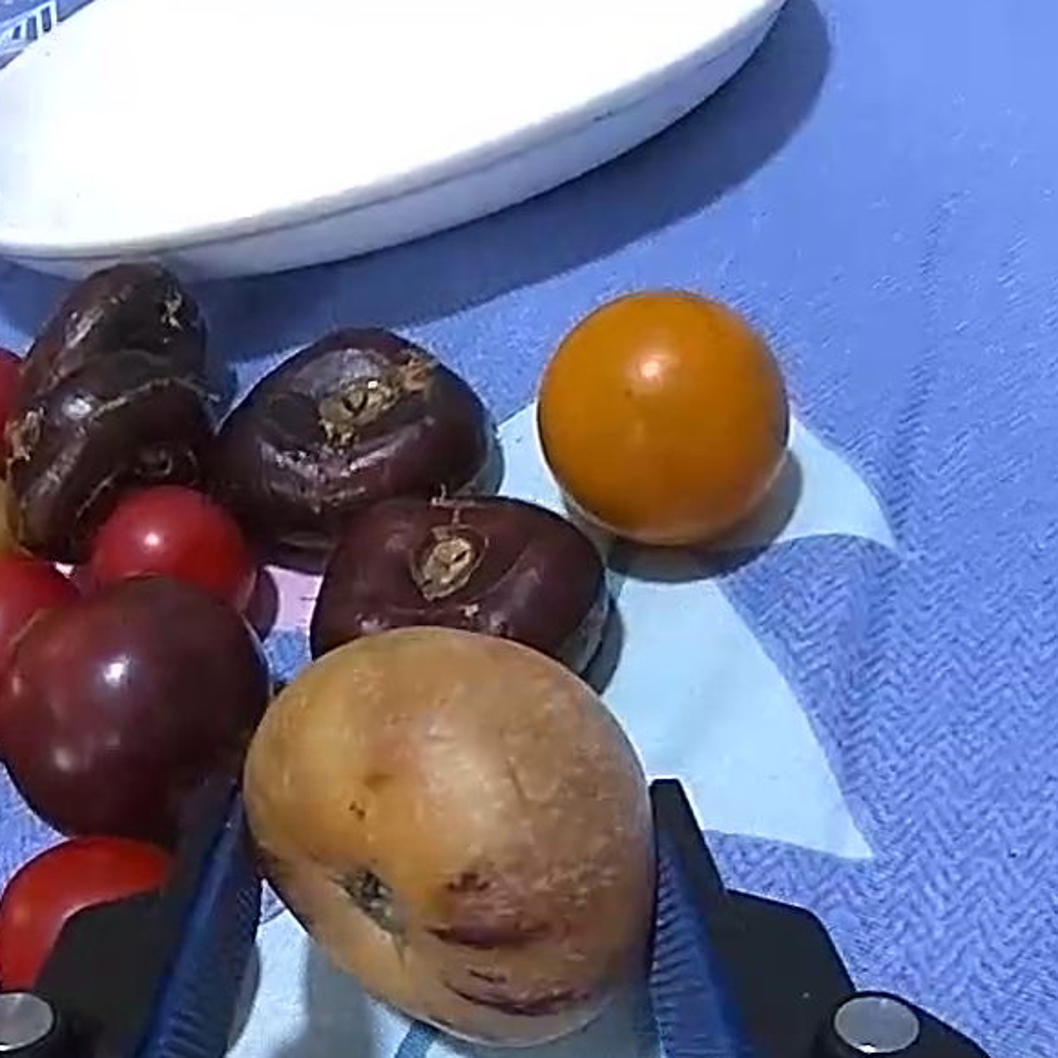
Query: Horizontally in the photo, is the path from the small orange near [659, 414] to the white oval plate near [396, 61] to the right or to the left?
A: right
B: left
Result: B
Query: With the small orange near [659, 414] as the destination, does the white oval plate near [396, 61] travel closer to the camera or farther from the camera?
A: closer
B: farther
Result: A
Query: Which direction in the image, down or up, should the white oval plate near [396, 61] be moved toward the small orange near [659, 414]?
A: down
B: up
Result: A
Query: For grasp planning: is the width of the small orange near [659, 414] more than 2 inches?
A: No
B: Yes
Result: A
